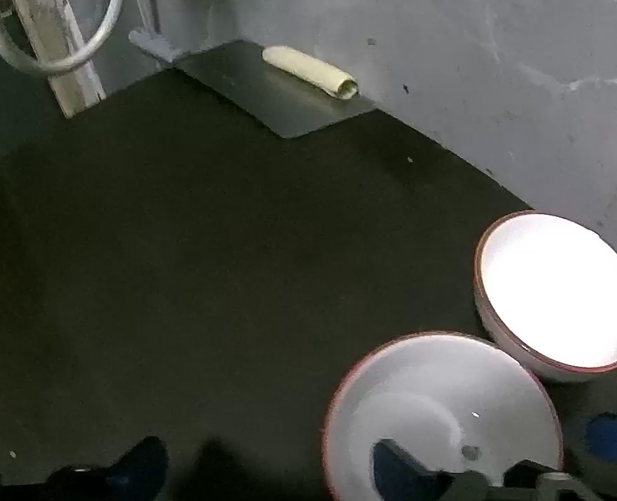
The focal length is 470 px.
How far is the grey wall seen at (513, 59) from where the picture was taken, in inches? Around 9.2 in.
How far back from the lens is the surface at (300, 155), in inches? 12.3 in or so.
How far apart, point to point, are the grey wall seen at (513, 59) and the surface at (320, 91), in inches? Looks like 6.6 in.
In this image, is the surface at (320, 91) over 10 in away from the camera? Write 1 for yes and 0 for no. 1
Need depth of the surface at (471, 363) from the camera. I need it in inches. Its depth is about 6.8 in.
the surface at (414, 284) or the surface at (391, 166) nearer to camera It's the surface at (414, 284).
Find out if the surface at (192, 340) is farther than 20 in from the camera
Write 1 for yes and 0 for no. 0
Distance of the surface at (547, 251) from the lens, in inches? Looks like 8.5 in.
